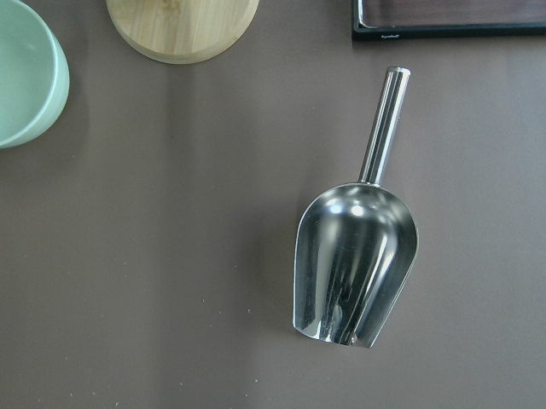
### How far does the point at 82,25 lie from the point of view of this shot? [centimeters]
around 38.5 cm

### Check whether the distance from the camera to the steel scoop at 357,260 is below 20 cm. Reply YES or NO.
NO

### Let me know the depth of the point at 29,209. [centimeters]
around 38.2 cm

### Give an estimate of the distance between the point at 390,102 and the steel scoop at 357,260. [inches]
around 5.3 in

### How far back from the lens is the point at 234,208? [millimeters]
around 368 mm

